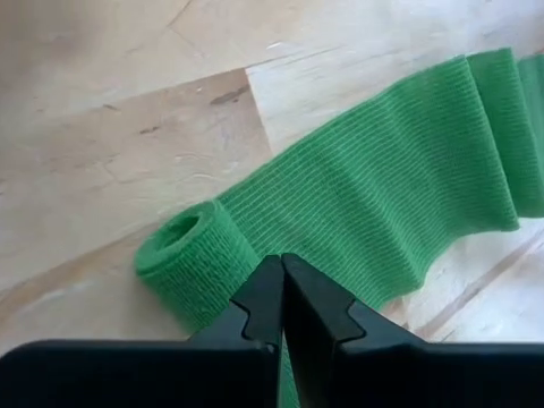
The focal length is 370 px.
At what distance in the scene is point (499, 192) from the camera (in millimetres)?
207

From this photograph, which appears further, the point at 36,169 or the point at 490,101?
the point at 490,101

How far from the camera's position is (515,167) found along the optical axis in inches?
8.55

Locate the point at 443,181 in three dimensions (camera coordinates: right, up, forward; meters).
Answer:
(0.091, 0.012, 0.200)

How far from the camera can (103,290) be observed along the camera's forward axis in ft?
0.399

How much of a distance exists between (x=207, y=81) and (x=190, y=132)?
0.021 metres

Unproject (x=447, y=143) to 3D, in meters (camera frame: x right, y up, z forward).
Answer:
(0.091, 0.031, 0.196)

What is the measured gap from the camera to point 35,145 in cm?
10.8

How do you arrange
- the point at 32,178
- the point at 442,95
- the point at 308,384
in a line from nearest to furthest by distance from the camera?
the point at 308,384
the point at 32,178
the point at 442,95

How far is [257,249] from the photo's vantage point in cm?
14.7

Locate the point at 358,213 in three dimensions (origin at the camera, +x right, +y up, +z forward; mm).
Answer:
(39, -4, 171)

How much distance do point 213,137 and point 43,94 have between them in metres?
0.058

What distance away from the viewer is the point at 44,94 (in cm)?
10.9

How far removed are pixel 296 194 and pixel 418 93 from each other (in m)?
0.086

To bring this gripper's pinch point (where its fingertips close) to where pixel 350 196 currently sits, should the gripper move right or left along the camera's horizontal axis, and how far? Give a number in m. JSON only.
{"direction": "right", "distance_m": 0.032}

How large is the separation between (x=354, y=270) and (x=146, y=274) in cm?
10.1

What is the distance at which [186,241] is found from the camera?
0.111m

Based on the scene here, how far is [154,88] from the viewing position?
5.00 inches

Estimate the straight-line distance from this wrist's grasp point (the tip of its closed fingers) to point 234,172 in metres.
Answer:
0.052

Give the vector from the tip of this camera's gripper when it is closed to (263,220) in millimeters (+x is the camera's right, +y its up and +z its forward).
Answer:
(-7, 14, 38)

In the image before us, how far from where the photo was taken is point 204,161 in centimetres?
13.9

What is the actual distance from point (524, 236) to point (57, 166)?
0.301m

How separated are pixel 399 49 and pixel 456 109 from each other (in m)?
0.042

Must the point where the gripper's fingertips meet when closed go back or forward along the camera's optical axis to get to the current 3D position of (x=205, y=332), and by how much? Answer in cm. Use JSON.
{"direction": "back", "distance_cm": 4.9}

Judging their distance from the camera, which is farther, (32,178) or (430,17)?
(430,17)

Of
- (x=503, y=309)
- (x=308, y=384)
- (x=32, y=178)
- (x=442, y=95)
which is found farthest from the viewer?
(x=503, y=309)

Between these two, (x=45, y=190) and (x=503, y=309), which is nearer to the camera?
(x=45, y=190)
